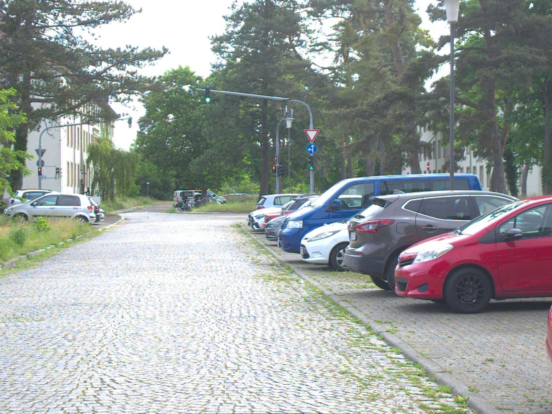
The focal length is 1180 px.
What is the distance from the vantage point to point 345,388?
30.8ft

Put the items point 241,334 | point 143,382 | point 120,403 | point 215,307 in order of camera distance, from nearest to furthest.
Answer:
point 120,403, point 143,382, point 241,334, point 215,307

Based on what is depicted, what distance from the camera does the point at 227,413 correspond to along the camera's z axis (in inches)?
319

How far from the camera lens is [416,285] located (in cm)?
1533

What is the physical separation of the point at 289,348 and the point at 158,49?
6049 cm

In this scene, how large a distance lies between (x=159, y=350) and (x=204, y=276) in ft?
34.5

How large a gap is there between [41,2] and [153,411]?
2277 inches

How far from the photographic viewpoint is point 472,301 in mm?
15063

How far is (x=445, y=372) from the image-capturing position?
34.3ft

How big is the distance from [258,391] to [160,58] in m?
61.8

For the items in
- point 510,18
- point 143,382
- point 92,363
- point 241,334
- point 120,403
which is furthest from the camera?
point 510,18

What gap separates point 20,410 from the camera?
8128mm

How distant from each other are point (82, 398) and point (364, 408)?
2050 mm

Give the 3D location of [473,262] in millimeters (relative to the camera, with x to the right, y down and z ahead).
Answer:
(2499, 691, 15017)

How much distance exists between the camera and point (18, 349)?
11.5 m

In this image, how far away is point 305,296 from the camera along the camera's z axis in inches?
721

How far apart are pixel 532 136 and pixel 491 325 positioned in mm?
51927

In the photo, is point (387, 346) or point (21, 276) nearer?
point (387, 346)

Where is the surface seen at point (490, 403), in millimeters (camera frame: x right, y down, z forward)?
(1617, 1466, 8924)

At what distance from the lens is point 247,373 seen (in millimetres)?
9915

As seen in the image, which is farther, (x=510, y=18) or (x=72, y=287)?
(x=510, y=18)

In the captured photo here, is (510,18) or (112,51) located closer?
(510,18)

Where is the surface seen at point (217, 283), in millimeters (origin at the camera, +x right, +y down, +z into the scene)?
(-974, 1261, 19556)
